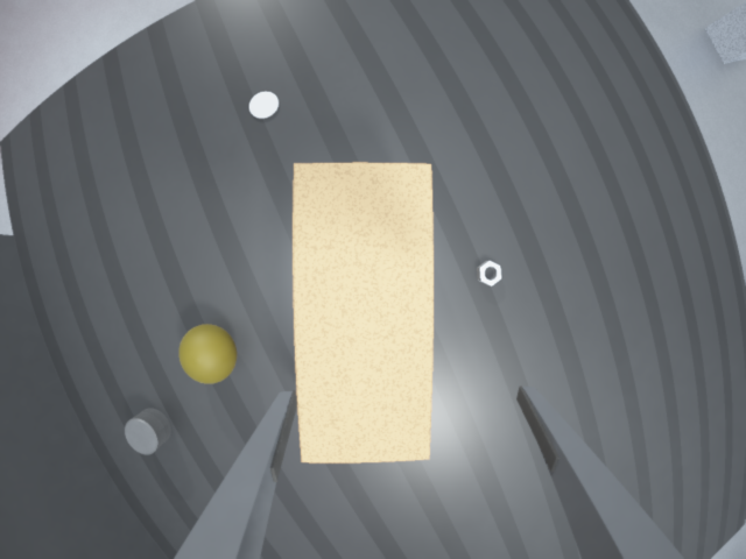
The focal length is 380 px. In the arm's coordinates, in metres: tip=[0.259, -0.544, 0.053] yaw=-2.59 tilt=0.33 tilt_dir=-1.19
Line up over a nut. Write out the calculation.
Nut: pixel (494, 269)
Spot straight below the gripper: (387, 346)
Error right in the picture ~ 0.089 m
Error up in the picture ~ 0.037 m
Picture right, in the arm's axes = (cos(yaw), sin(yaw)) = (cos(-2.59), sin(-2.59)) = (-0.852, -0.524)
Picture up, in the arm's axes = (-sin(yaw), cos(yaw)) = (0.524, -0.852)
Move = error right * picture right + error up * picture up = 0.089 * (-0.852, -0.524) + 0.037 * (0.524, -0.852) = (-0.056, -0.078) m
New position = tip + move = (0.259, -0.544) + (-0.056, -0.078) = (0.203, -0.622) m
Distance to move = sqrt((-0.056)**2 + (-0.078)**2) = 0.096 m
Lined up before moving (within 0.02 m)? 0.096 >= 0.02, so no
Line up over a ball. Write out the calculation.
Ball: pixel (208, 353)
Spot straight below the gripper: (387, 346)
Error right in the picture ~ -0.113 m
Error up in the picture ~ -0.016 m
Picture right, in the arm's axes = (cos(yaw), sin(yaw)) = (cos(-2.59), sin(-2.59)) = (-0.852, -0.524)
Picture up, in the arm's axes = (-sin(yaw), cos(yaw)) = (0.524, -0.852)
Move = error right * picture right + error up * picture up = -0.113 * (-0.852, -0.524) + (-0.016) * (0.524, -0.852) = (0.088, 0.073) m
New position = tip + move = (0.259, -0.544) + (0.088, 0.073) = (0.347, -0.471) m
Distance to move = sqrt(0.088**2 + 0.073**2) = 0.114 m
Lined up before moving (within 0.02 m)? 0.114 >= 0.02, so no
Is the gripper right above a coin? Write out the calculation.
Coin: pixel (264, 105)
Spot straight below the gripper: (387, 346)
Error right in the picture ~ -0.086 m
Error up in the picture ~ 0.166 m
Picture right, in the arm's axes = (cos(yaw), sin(yaw)) = (cos(-2.59), sin(-2.59)) = (-0.852, -0.524)
Picture up, in the arm's axes = (-sin(yaw), cos(yaw)) = (0.524, -0.852)
Move = error right * picture right + error up * picture up = -0.086 * (-0.852, -0.524) + 0.166 * (0.524, -0.852) = (0.160, -0.096) m
New position = tip + move = (0.259, -0.544) + (0.160, -0.096) = (0.419, -0.640) m
Distance to move = sqrt(0.160**2 + (-0.096)**2) = 0.187 m
Lined up (within 0.02 m)? 0.187 >= 0.02, so no
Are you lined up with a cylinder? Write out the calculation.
Cylinder: pixel (147, 431)
Spot straight below the gripper: (387, 346)
Error right in the picture ~ -0.178 m
Error up in the picture ~ -0.085 m
Picture right, in the arm's axes = (cos(yaw), sin(yaw)) = (cos(-2.59), sin(-2.59)) = (-0.852, -0.524)
Picture up, in the arm's axes = (-sin(yaw), cos(yaw)) = (0.524, -0.852)
Move = error right * picture right + error up * picture up = -0.178 * (-0.852, -0.524) + (-0.085) * (0.524, -0.852) = (0.107, 0.166) m
New position = tip + move = (0.259, -0.544) + (0.107, 0.166) = (0.366, -0.378) m
Distance to move = sqrt(0.107**2 + 0.166**2) = 0.197 m
Lined up (within 0.02 m)? 0.197 >= 0.02, so no
